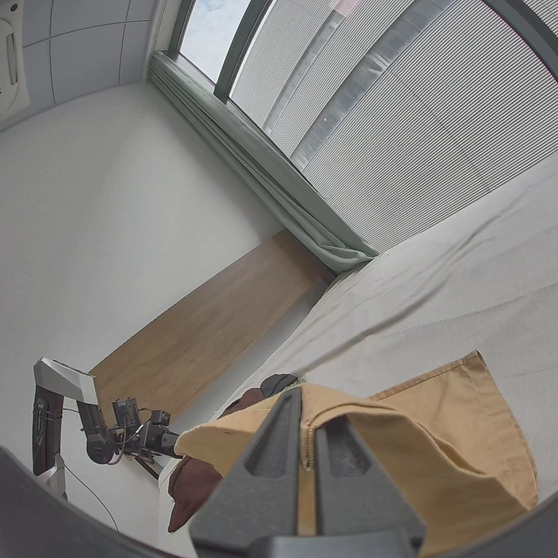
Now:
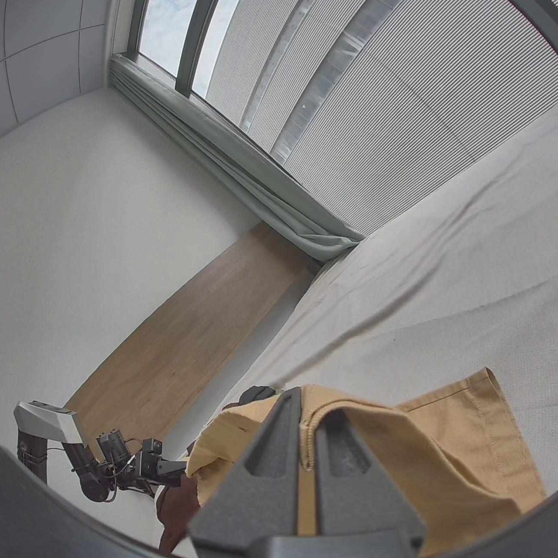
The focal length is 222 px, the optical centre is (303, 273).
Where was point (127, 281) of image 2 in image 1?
[155, 269]
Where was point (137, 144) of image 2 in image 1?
[173, 142]
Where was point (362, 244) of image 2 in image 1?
[376, 259]
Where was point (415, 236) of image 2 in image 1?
[427, 256]
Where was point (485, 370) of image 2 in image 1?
[475, 351]
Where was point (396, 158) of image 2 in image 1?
[415, 184]
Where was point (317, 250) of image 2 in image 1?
[334, 261]
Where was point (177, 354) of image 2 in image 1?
[197, 343]
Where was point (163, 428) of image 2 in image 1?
[176, 410]
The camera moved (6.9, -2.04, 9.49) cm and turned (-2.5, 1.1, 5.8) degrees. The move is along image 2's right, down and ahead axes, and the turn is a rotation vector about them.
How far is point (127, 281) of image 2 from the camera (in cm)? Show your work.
Match in image 1: (155, 269)
Lens distortion: too large to triangulate
Depth by eye: about 88.4 cm
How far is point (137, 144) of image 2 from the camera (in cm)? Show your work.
Match in image 1: (173, 142)
Lens distortion: too large to triangulate
Depth by eye: about 114.3 cm
